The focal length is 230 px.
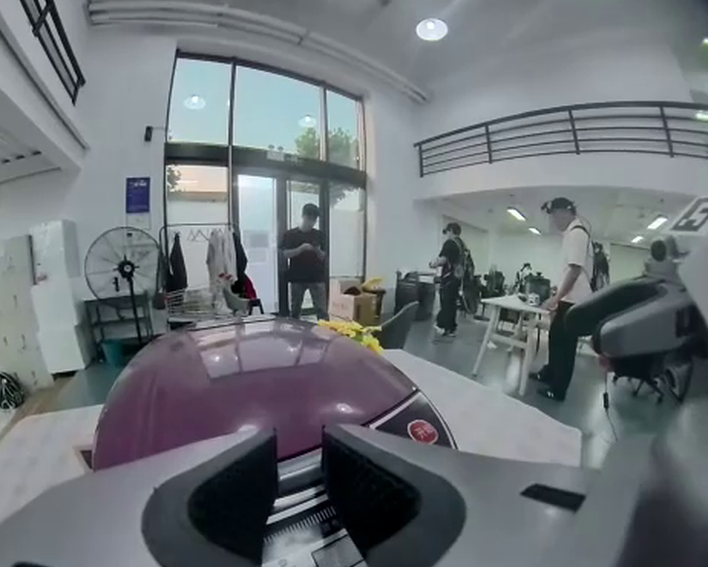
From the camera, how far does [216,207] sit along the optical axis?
2898mm

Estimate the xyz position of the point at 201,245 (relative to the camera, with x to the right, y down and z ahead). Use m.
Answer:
(-1.997, -0.563, 2.672)

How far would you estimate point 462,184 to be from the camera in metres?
4.55

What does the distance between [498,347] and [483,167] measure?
3234 mm

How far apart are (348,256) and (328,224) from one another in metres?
0.76

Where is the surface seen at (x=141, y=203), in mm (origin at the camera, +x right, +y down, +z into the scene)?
(-2461, -1088, 2028)

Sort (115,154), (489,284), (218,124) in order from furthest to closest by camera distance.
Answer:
(489,284)
(218,124)
(115,154)

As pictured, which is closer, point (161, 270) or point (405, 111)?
point (161, 270)

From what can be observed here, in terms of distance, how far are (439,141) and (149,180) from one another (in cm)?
537.7

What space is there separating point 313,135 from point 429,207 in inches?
127.26

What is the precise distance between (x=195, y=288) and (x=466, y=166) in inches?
207.41

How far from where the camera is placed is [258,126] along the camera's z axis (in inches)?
125.89

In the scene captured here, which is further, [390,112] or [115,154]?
[390,112]

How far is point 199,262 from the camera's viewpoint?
2.69m

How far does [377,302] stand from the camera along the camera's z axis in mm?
4263

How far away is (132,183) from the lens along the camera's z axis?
6.329 ft

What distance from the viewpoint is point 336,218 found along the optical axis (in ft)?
14.16

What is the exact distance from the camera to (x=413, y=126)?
512.8 cm

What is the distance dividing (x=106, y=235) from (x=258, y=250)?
2.11 meters

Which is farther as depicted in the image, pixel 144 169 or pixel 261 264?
pixel 261 264

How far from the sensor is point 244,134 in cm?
306.3

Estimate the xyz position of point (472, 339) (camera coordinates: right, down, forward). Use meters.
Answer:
(1.820, 0.795, 3.394)

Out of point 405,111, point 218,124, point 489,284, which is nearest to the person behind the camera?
point 218,124
